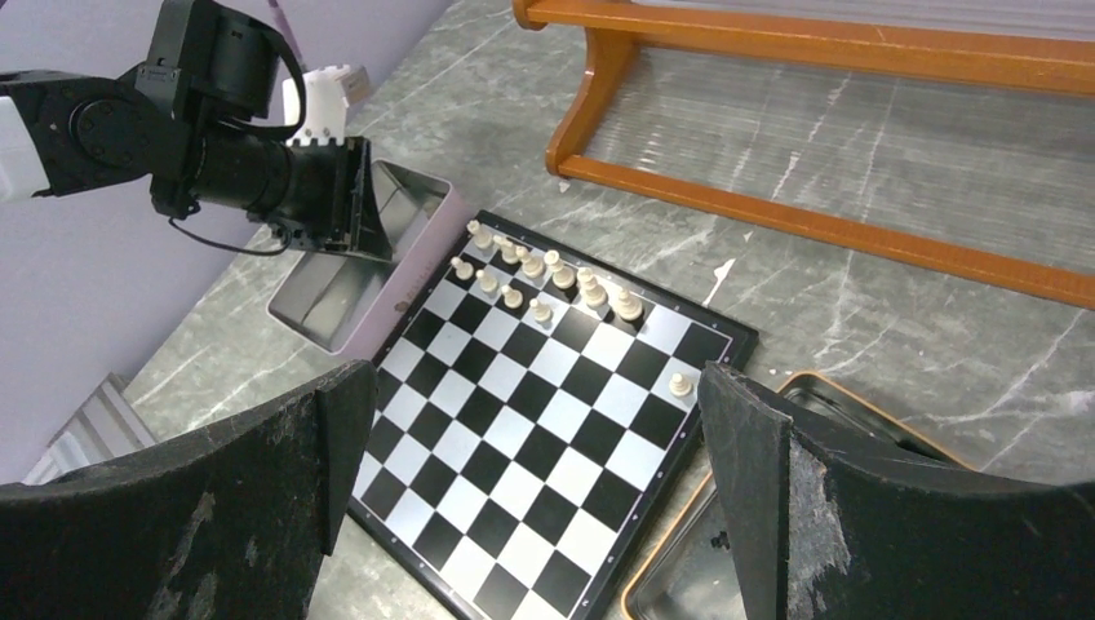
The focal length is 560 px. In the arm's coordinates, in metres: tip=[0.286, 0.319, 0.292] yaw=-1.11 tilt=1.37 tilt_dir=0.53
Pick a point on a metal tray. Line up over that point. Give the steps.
Metal tray: at (682, 588)
Spot straight below the gripper: (673, 517)
Error right in the picture ≈ 0.002 m
Error up in the picture ≈ -0.043 m
Picture right, in the arm's axes = (cos(yaw), sin(yaw)) = (cos(-1.11), sin(-1.11)) = (0.445, -0.896)
Picture up, in the arm's axes = (-sin(yaw), cos(yaw)) = (0.896, 0.445)
Move = error right × picture right + error up × picture up = 0.002 × (0.445, -0.896) + (-0.043) × (0.896, 0.445) = (-0.038, -0.021) m
Target = tip + move = (0.286, 0.319) + (-0.038, -0.021) = (0.248, 0.298) m
Length of the move = √((-0.038)² + (-0.021)²) = 0.043 m
Lined up already (within 0.02 m)? 0.043 ≥ 0.02, so no
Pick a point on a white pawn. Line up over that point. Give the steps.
White pawn: at (461, 265)
Spot straight below the gripper: (673, 517)
Error right in the picture ≈ -0.164 m
Error up in the picture ≈ 0.216 m
Picture right, in the arm's axes = (cos(yaw), sin(yaw)) = (cos(-1.11), sin(-1.11)) = (0.445, -0.896)
Picture up, in the arm's axes = (-sin(yaw), cos(yaw)) = (0.896, 0.445)
Move = error right × picture right + error up × picture up = -0.164 × (0.445, -0.896) + 0.216 × (0.896, 0.445) = (0.121, 0.243) m
Target = tip + move = (0.286, 0.319) + (0.121, 0.243) = (0.407, 0.562) m
Length of the move = √(0.121² + 0.243²) = 0.271 m
Lined up already (within 0.02 m)? 0.271 ≥ 0.02, so no
